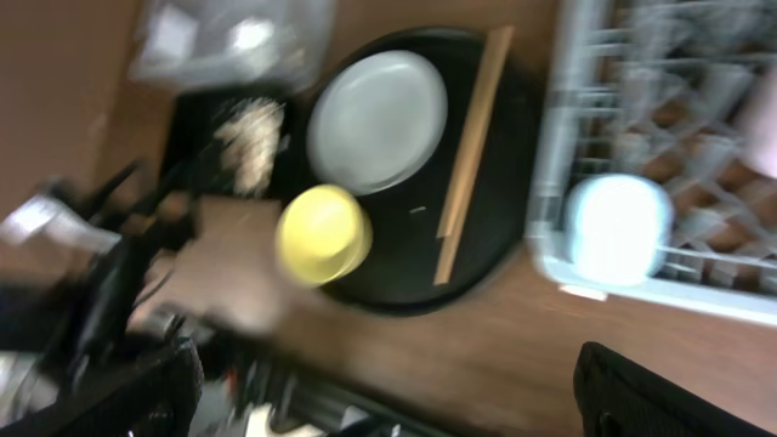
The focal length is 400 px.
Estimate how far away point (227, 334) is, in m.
0.599
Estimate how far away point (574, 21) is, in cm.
32.9
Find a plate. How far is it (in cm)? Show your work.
Location: (376, 119)
Opposite edges: (349, 189), (408, 51)
Size in pixels = √((408 - 349)² + (189 - 51)²) = 150 px
Physical size ≈ 19.1 cm
Depth = focal length × physical size / size in pixels = 400 × 19.1 / 150 = 50.9 cm
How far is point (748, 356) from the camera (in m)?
0.315
